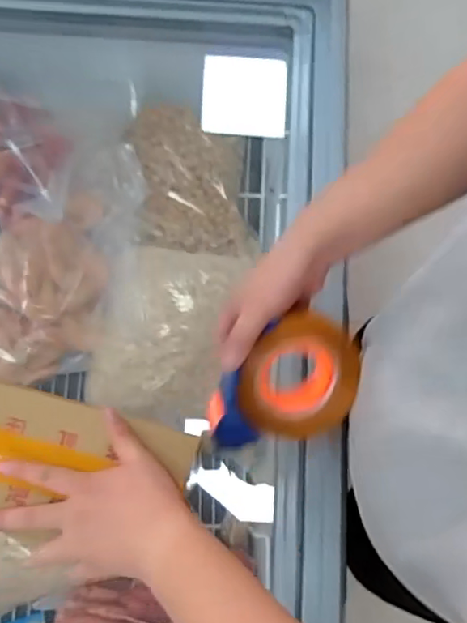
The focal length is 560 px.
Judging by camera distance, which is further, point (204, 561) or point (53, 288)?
point (53, 288)

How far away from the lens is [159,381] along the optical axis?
78.6 centimetres

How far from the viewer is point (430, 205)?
489 mm

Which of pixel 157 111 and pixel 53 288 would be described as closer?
pixel 53 288

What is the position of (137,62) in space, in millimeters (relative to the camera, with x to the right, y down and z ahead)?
(-153, -394, 919)

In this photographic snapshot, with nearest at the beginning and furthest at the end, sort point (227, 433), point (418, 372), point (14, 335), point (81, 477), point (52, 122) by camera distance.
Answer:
point (418, 372) → point (81, 477) → point (227, 433) → point (14, 335) → point (52, 122)

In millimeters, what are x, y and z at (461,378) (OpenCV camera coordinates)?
(128, 39, 315)

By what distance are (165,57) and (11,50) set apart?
242 mm

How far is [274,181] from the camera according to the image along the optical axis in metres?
0.981

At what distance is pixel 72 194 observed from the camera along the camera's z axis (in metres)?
0.878

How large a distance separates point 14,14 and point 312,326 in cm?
67.4

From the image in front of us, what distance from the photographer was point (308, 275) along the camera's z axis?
0.498 metres

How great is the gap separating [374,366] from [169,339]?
0.370m

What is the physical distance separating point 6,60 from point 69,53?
0.364ft

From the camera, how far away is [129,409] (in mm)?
800

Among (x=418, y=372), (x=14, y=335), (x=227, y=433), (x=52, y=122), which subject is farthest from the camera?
(x=52, y=122)

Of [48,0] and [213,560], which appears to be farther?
[48,0]

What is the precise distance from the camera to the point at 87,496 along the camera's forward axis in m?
0.463

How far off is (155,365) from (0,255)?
295 millimetres

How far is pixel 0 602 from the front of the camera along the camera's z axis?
2.501ft

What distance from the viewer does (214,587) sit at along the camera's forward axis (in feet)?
1.238

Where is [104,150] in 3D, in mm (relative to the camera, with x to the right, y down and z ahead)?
(-206, -253, 901)
